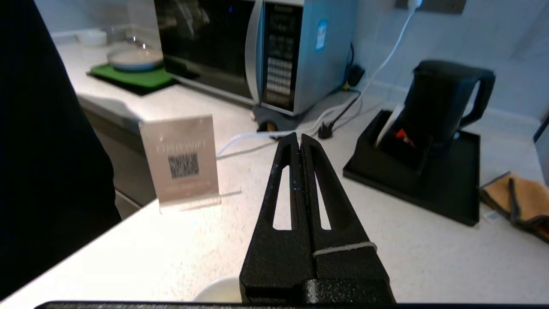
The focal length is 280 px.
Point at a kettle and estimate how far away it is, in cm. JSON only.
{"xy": [444, 80], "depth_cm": 53.7}
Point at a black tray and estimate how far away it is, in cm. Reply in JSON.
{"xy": [444, 193], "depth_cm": 52.6}
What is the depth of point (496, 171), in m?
0.589
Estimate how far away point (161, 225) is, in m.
0.426
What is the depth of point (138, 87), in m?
0.866
